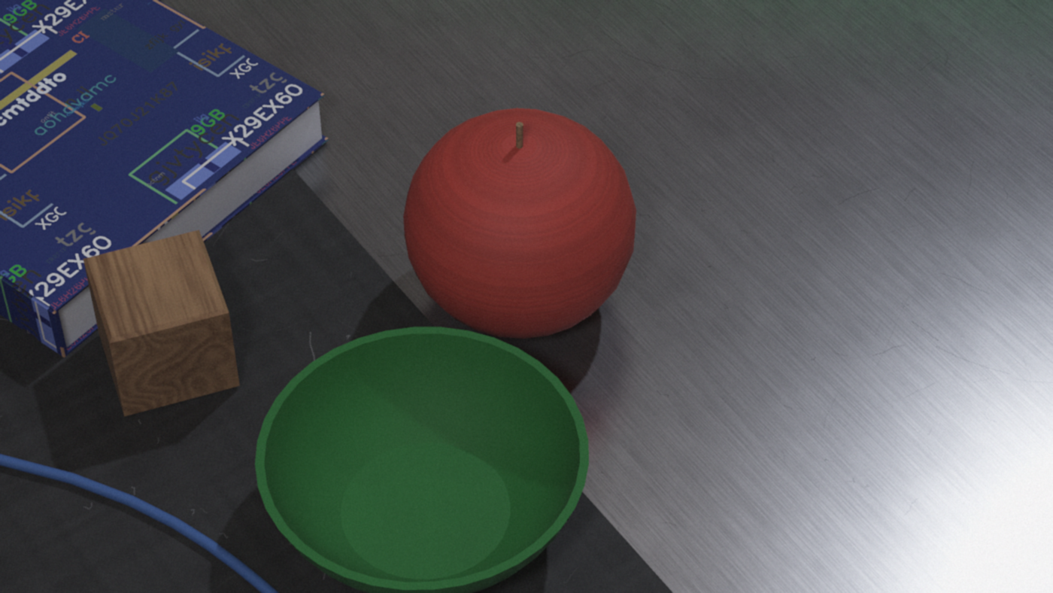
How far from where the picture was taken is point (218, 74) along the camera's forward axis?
0.893 metres

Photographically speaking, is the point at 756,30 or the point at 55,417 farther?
the point at 756,30

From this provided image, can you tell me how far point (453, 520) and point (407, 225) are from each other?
108mm

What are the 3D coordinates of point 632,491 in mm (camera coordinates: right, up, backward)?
(37, -67, -789)

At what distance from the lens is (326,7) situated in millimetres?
958

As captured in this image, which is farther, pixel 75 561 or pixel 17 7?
pixel 17 7

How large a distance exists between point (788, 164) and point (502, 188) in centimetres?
15.8

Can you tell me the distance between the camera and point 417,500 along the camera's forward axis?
2.558 feet

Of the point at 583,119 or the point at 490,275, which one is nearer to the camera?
the point at 490,275

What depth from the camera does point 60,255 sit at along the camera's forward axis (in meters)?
0.828

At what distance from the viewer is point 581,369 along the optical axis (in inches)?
32.49

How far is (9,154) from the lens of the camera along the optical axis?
863mm

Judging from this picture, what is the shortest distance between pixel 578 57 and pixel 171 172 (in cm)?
18.1

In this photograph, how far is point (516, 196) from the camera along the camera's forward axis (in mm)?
782

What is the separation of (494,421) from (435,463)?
25mm

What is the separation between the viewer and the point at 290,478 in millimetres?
767

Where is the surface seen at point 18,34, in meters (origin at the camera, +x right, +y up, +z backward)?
(-0.201, 0.104, -0.908)

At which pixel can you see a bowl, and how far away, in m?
(422, 460), 0.791 m
